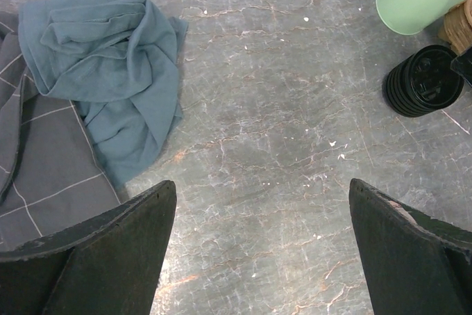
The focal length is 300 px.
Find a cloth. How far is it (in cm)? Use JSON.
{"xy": [101, 42], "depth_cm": 34.4}
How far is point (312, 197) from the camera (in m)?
0.45
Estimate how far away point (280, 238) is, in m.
0.44
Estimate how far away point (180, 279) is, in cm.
40.8
